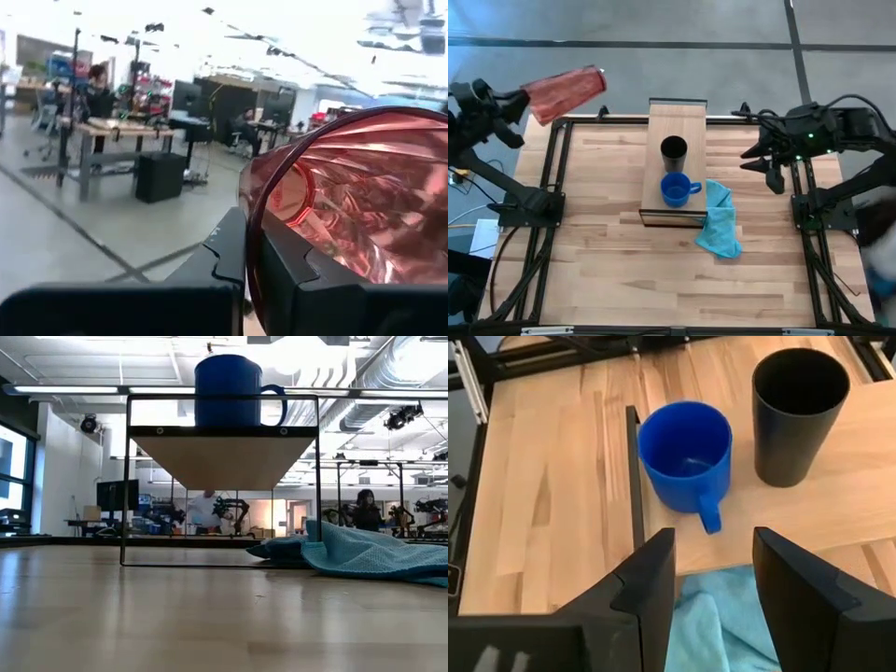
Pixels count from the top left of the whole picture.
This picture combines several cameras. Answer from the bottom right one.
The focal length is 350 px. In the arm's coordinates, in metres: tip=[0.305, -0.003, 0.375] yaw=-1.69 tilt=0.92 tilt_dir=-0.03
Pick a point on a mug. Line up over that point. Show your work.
Mug: at (684, 454)
Going straight down, the gripper lands at: (731, 658)
Gap right in the image ≈ -0.037 m
Gap up in the image ≈ 0.189 m
Image right, in the arm's axes = (cos(yaw), sin(yaw)) = (cos(-1.69), sin(-1.69)) = (-0.119, -0.993)
Image up, in the arm's axes = (-sin(yaw), cos(yaw)) = (0.993, -0.119)
Move = gap right × image right + gap up × image up = -0.037 × (-0.119, -0.993) + 0.189 × (0.993, -0.119) = (0.192, 0.014) m
Target = tip + move = (0.305, -0.003) + (0.192, 0.014) = (0.497, 0.011) m
Distance to move = √(0.192² + 0.014²) = 0.193 m
Lined up already (within 0.02 m)? 0.193 ≥ 0.02, so no
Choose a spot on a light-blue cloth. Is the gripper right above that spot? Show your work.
Light-blue cloth: at (704, 610)
Going straight down, the gripper lands at: (731, 658)
Gap right in the image ≈ -0.028 m
Gap up in the image ≈ 0.051 m
Image right, in the arm's axes = (cos(yaw), sin(yaw)) = (cos(-1.69), sin(-1.69)) = (-0.119, -0.993)
Image up, in the arm's axes = (-sin(yaw), cos(yaw)) = (0.993, -0.119)
Move = gap right × image right + gap up × image up = -0.028 × (-0.119, -0.993) + 0.051 × (0.993, -0.119) = (0.054, 0.022) m
Target = tip + move = (0.305, -0.003) + (0.054, 0.022) = (0.359, 0.019) m
Distance to move = √(0.054² + 0.022²) = 0.058 m
Lined up (within 0.02 m)? 0.058 ≥ 0.02, so no
